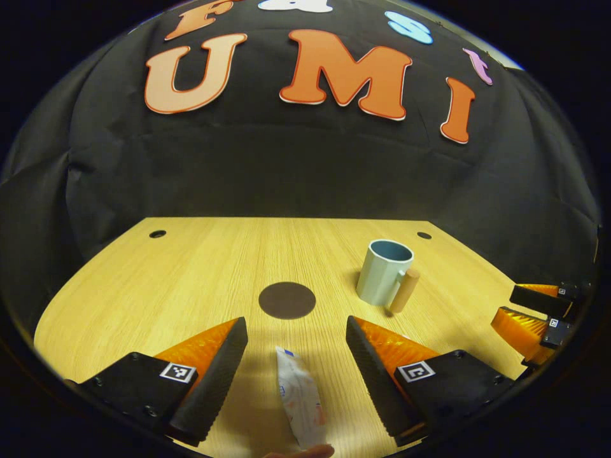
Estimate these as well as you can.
What's the distance between the cup at (384, 272) and the wooden desktop at (193, 273)?
=> 350 millimetres
What is the true 3D distance from the point at (400, 343) to the point at (392, 295)?
=> 219 millimetres
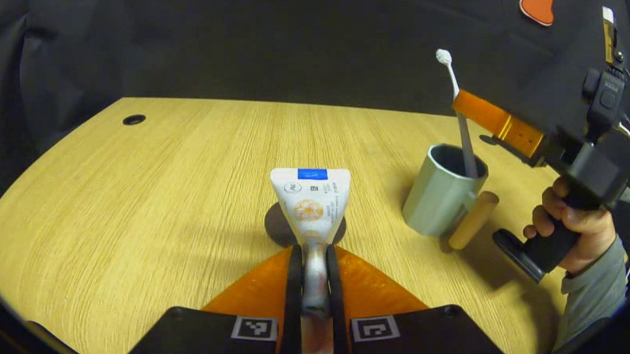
What's the distance between the dark round coaster at (278, 228) and the black cloth wall at (280, 39)?
=> 475 millimetres
What is the true 3D distance from the white toothpaste tube at (311, 197) to the point at (509, 64)?
=> 851 millimetres
